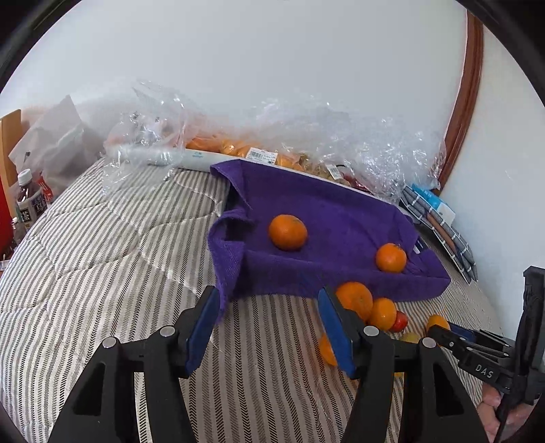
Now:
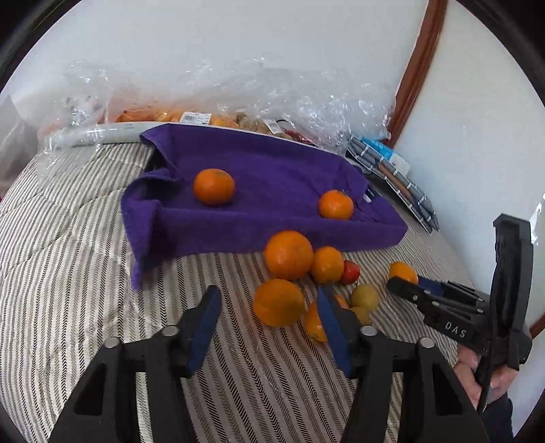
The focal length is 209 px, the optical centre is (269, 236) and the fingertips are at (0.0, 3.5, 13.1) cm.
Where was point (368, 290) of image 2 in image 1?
[412, 338]
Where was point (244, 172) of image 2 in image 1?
[310, 218]
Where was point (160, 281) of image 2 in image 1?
[236, 316]
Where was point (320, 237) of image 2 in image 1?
[378, 289]
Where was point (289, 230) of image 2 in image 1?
[353, 281]
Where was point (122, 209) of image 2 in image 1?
[209, 245]
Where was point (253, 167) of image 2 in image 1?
[319, 214]
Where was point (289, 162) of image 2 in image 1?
[351, 211]
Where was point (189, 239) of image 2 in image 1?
[265, 280]
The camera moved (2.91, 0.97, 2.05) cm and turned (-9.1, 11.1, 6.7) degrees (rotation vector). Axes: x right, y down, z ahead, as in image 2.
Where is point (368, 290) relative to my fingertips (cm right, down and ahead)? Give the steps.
In image 1: (412, 338)
Lens distortion: too large to triangulate
Depth by eye ≈ 16.3 cm
Right of the camera ≈ 8.7 cm
Down from the camera ≈ 4.8 cm
Offset = (right, down, depth) - fingertips = (8.7, 4.8, 16.3) - (0.0, 3.5, 13.1) = (8.7, 1.3, 3.2) cm
Is that point where the fingertips would close? no
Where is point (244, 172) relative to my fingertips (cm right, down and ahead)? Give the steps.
In image 1: (310, 218)
Lens distortion: too large to triangulate
Depth by eye ≈ 26.6 cm
Right of the camera ≈ -3.3 cm
Down from the camera ≈ -8.4 cm
Offset = (right, down, depth) - fingertips = (-3.3, -8.4, 26.6) - (0.0, 3.5, 13.1) = (-3.3, -11.9, 13.5) cm
Is that point where the fingertips would close? no
